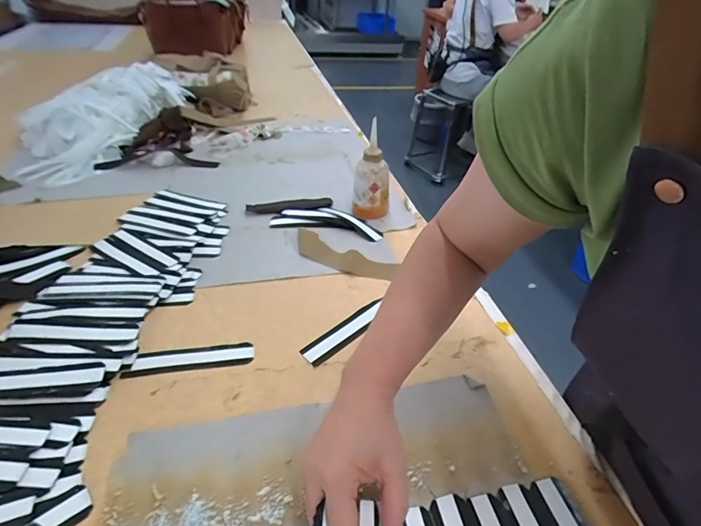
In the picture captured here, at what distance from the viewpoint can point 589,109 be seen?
205 mm

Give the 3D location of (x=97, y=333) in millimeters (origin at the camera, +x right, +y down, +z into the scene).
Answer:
(-291, 81, 476)

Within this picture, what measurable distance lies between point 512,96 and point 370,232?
44.3 cm

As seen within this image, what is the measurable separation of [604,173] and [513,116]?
62 millimetres

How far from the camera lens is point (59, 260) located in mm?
586

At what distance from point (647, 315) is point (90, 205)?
817 mm

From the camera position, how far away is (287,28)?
7.191ft

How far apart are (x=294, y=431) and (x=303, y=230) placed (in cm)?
35.0

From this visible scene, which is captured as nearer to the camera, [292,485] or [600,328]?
[600,328]

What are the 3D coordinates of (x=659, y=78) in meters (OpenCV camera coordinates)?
(0.134, -0.080, 0.180)

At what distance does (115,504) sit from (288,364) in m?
0.198

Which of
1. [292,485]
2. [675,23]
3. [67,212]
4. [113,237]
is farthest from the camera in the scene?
[67,212]

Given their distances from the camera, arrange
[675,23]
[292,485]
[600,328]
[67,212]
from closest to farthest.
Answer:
[675,23]
[600,328]
[292,485]
[67,212]

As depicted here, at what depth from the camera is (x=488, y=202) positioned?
34.0 cm

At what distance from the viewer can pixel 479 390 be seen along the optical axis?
444 mm

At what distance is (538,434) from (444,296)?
180 mm

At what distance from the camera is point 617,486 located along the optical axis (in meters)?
0.376

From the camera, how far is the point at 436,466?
0.387m

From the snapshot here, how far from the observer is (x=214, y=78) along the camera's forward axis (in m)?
1.062

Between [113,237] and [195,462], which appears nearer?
[195,462]

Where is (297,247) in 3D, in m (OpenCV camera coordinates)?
(-0.082, -0.025, 0.646)

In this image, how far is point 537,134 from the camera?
0.236m

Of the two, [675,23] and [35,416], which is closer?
[675,23]
